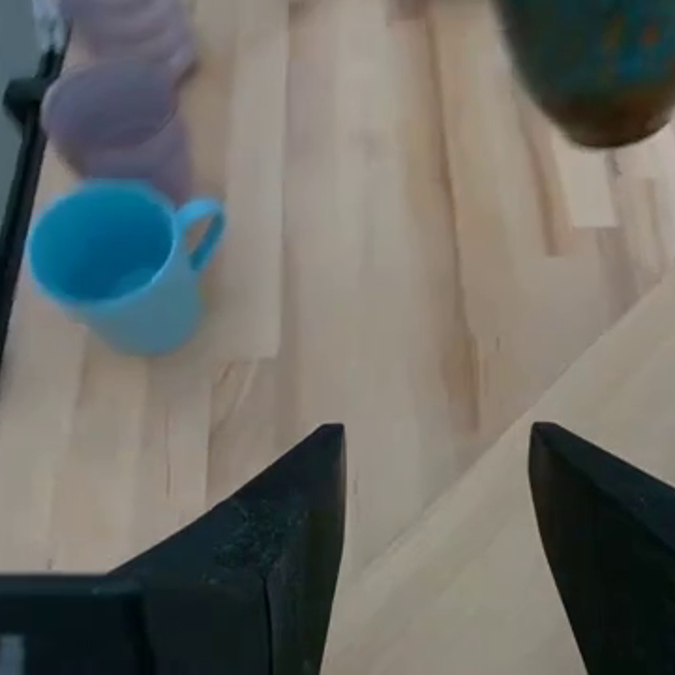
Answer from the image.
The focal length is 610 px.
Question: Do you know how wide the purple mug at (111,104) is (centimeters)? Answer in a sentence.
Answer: In reality, the purple mug at (111,104) is 9 cm wide.

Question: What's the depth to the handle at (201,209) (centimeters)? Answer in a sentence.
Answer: The camera sees the handle at (201,209) at a depth of 39 cm.

